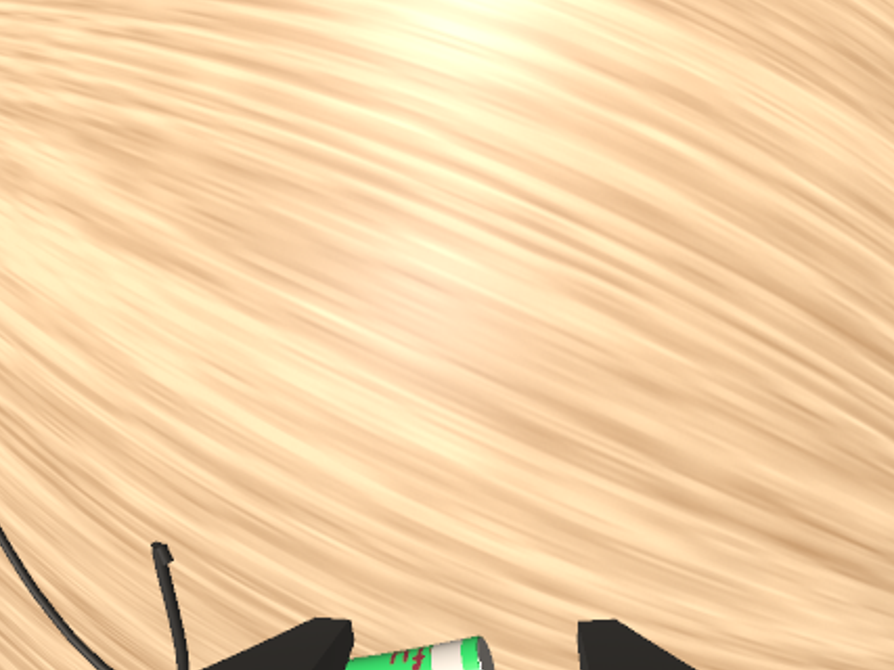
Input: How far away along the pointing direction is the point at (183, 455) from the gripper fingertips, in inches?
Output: 2.2 inches.
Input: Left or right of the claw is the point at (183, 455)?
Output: Left.
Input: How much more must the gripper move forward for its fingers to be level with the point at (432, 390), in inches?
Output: 2.1 inches.
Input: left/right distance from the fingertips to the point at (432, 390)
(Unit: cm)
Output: Left 1.2 centimetres.
